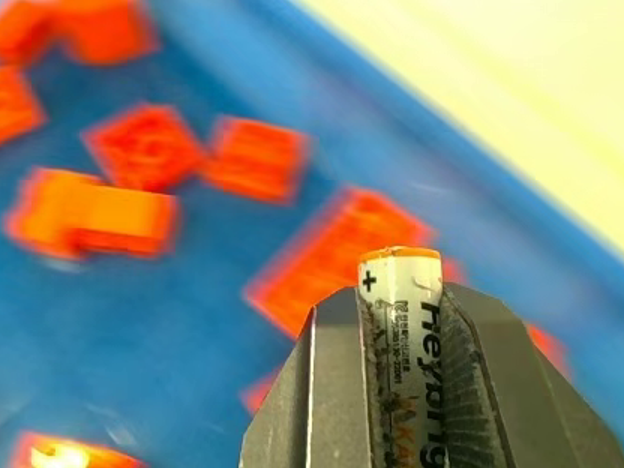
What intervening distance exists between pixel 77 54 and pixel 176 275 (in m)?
0.114

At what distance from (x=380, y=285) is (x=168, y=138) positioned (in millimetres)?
157

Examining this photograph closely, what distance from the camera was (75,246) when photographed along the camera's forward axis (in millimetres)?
211

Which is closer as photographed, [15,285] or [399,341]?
[399,341]

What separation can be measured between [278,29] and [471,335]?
18.5 cm

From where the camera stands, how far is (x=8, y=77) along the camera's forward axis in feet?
0.802

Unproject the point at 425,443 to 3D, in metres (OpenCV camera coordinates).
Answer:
(0.016, 0.030, 0.085)

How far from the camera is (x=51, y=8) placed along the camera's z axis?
0.831ft

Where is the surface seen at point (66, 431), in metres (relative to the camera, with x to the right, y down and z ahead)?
(-0.076, 0.061, 0.181)

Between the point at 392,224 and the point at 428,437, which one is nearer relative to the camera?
the point at 428,437

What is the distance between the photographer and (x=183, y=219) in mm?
215

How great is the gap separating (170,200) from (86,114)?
0.188 feet

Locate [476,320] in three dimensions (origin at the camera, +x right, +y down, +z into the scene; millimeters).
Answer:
(22, 12, 79)

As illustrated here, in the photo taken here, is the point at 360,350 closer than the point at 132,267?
Yes

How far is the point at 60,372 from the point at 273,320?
71mm

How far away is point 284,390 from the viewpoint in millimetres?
70

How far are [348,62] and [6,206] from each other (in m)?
0.139

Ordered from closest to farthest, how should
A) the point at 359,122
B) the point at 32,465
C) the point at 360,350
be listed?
the point at 360,350
the point at 32,465
the point at 359,122

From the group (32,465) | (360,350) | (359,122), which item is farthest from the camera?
(359,122)

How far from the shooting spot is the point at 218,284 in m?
0.204

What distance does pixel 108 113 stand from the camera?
239mm

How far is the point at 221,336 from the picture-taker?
0.644 ft

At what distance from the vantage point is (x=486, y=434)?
0.064 metres
